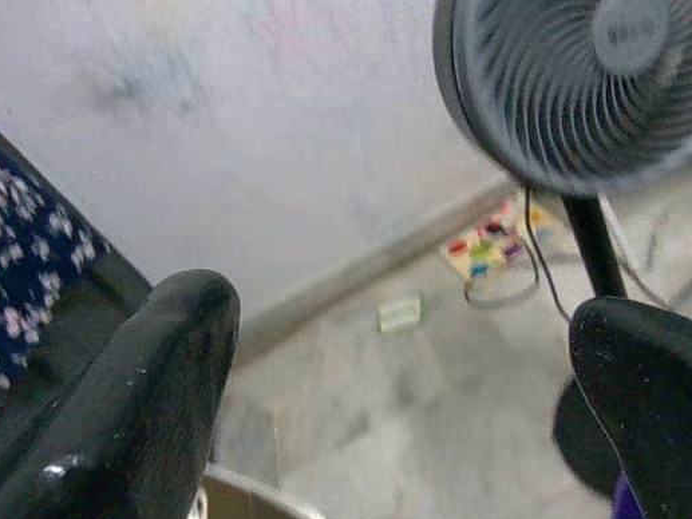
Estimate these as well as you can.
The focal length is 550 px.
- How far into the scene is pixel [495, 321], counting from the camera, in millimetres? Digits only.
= 1120
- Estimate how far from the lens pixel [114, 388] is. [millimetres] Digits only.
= 63
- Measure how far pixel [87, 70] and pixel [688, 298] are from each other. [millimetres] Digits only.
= 1201
